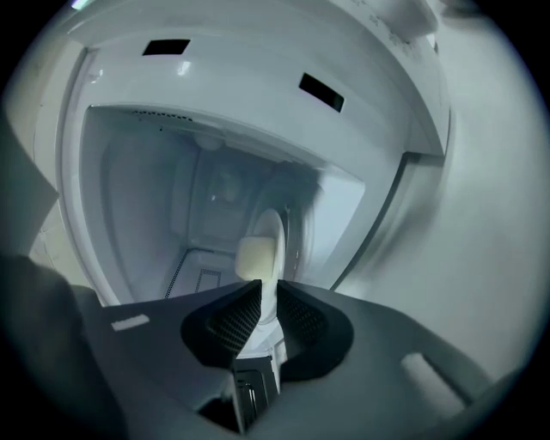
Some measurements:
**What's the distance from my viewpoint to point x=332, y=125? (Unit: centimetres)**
About 5.4 cm

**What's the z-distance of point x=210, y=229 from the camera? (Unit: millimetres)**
About 345 mm

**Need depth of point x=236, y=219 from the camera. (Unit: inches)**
About 13.8 in

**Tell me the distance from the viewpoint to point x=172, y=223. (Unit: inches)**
About 9.9 in

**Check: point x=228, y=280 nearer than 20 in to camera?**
Yes

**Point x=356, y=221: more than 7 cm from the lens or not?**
Yes

